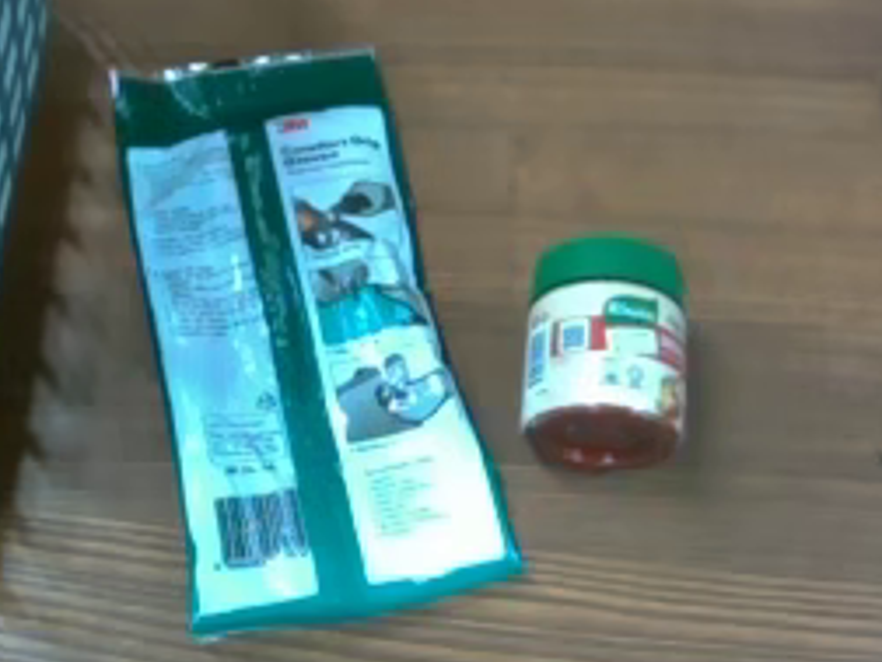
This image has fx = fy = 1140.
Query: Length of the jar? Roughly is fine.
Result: 4 inches.
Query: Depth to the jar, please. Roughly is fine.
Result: 18 inches.
